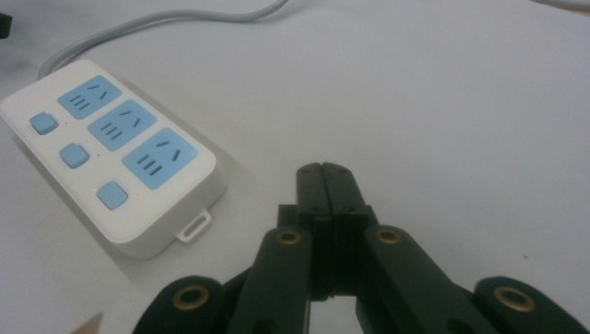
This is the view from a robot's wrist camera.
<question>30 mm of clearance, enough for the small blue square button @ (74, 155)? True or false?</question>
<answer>true</answer>
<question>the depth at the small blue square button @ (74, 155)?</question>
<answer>Roughly 177 mm.</answer>
